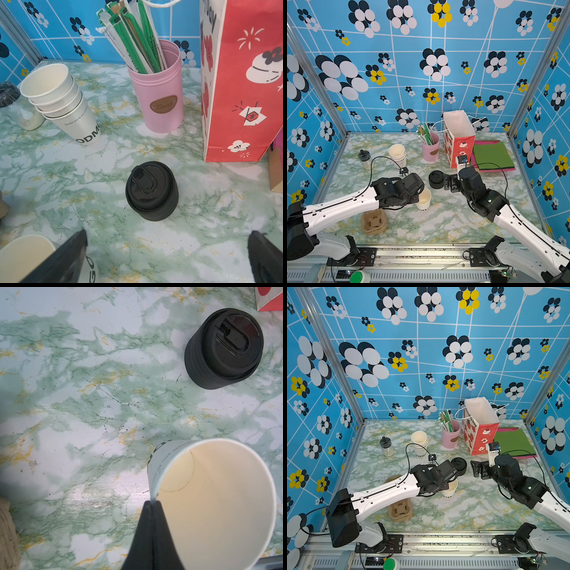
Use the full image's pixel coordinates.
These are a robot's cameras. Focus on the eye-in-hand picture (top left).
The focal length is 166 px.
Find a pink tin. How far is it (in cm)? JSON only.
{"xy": [155, 103], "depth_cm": 33.0}
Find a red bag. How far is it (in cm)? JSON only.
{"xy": [263, 90], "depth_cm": 20.7}
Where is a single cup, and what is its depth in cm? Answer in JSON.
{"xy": [17, 260], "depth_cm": 18.9}
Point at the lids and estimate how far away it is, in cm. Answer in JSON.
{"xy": [152, 190], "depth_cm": 27.2}
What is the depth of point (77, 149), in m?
0.416
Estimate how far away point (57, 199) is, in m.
0.355
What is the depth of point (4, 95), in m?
0.386
